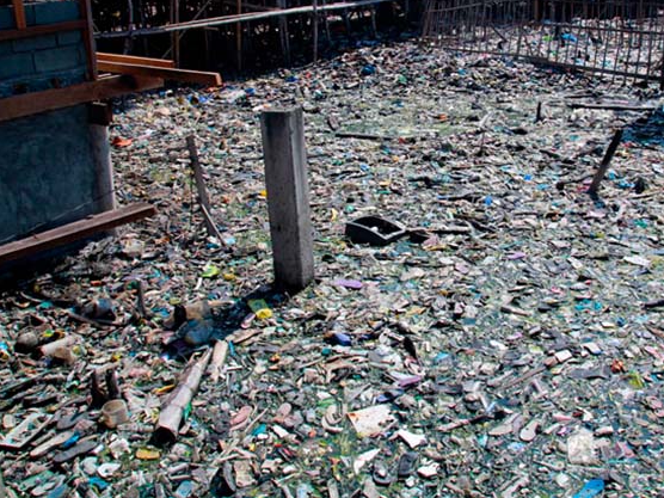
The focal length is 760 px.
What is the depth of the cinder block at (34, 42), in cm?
656.6
